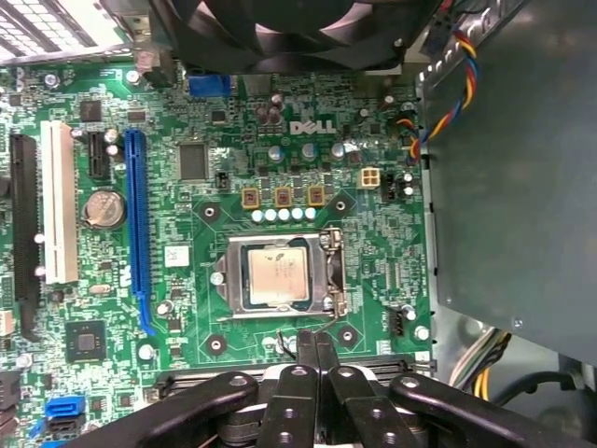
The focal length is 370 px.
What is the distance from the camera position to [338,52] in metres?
0.159

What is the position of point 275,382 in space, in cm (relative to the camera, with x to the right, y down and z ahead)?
(-0.7, 4.7, 11.5)

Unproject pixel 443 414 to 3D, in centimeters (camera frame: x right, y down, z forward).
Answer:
(3.7, 4.7, 9.3)

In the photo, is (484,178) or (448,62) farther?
(448,62)

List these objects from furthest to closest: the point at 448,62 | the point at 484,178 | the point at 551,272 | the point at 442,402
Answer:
the point at 448,62, the point at 484,178, the point at 551,272, the point at 442,402

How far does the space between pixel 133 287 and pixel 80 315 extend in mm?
38

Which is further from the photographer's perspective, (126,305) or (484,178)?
(126,305)

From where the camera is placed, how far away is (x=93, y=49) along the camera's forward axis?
197 mm

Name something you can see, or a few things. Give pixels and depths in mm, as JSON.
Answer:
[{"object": "cpu", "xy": [277, 273], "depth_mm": 207}]

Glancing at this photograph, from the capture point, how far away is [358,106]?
0.218m

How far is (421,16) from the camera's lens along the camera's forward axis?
0.130m

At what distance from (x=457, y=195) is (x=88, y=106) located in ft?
0.694

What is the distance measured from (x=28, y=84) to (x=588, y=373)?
1.239ft

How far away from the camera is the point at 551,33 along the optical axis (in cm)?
12.4

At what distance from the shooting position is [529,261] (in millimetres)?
142

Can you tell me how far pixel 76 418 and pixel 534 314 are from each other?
22.9cm

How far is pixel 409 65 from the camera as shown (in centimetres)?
19.5

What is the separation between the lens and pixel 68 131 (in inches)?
7.93
